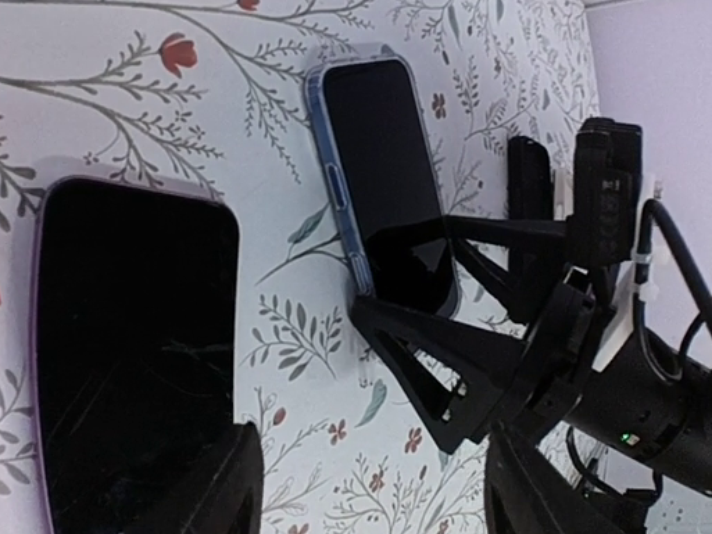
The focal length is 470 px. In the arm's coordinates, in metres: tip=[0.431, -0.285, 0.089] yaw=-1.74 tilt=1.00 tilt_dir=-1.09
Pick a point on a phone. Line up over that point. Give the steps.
Phone: at (374, 151)
Spot straight below the gripper: (190, 377)
Offset right in the picture ≈ 0.094 m
Offset up in the picture ≈ 0.089 m
Picture right, in the arm's axes = (cos(yaw), sin(yaw)) = (cos(-1.74), sin(-1.74)) = (-0.168, -0.986)
Picture up, in the arm's axes = (-sin(yaw), cos(yaw)) = (0.986, -0.168)
Move = offset right × picture right + offset up × picture up = 0.094 × (-0.168, -0.986) + 0.089 × (0.986, -0.168) = (0.072, -0.108) m
New position = tip + move = (0.431, -0.285) + (0.072, -0.108) = (0.503, -0.393) m
Length of the move = √(0.072² + (-0.108)²) = 0.130 m
Lined up already (within 0.02 m)? 0.130 ≥ 0.02, so no
